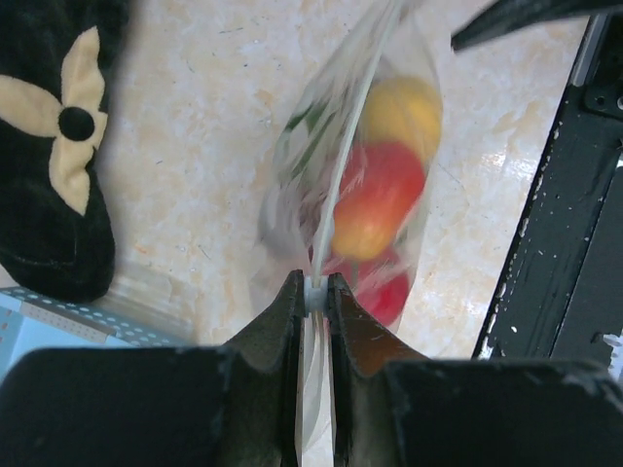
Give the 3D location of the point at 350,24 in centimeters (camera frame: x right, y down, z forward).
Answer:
(3.4, -20.7, 37.3)

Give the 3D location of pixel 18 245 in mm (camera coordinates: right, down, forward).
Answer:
(-242, 9, 305)

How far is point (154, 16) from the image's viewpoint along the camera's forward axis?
0.387 m

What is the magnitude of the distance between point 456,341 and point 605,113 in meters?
0.256

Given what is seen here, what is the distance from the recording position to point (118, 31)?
1.128 ft

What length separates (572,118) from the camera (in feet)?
1.173

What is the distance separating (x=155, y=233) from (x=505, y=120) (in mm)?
366

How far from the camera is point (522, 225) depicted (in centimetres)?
36.4

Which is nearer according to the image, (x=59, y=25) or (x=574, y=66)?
(x=59, y=25)

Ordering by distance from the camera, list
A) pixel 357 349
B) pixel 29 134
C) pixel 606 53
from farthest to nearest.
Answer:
pixel 606 53, pixel 29 134, pixel 357 349

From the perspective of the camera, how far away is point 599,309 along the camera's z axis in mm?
354

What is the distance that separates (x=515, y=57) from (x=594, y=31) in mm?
74

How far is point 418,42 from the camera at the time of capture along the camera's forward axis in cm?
36.6

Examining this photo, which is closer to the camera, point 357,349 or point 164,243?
point 357,349

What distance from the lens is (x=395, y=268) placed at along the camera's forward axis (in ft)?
0.803

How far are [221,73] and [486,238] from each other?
31.0cm

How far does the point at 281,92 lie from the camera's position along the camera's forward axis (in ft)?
1.244

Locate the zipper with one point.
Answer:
(343, 165)
